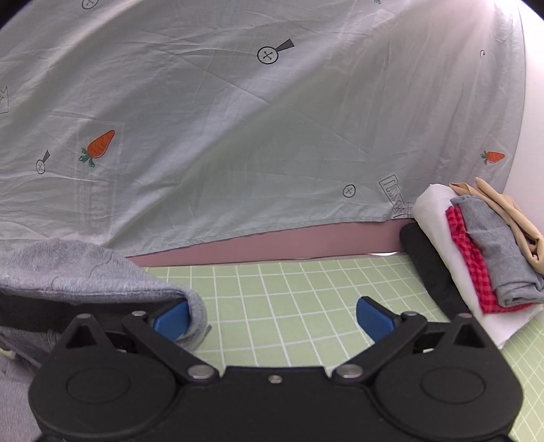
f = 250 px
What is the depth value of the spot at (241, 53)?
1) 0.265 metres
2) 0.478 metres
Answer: 1)
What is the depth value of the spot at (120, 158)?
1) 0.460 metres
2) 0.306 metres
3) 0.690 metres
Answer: 2)
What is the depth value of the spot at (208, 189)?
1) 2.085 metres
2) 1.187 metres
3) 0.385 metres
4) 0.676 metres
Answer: 3)
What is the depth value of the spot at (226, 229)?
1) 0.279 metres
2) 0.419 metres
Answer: 2)
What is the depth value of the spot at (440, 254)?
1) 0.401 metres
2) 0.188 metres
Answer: 1)
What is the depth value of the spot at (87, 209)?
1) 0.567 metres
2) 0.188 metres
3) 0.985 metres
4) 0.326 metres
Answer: 4)
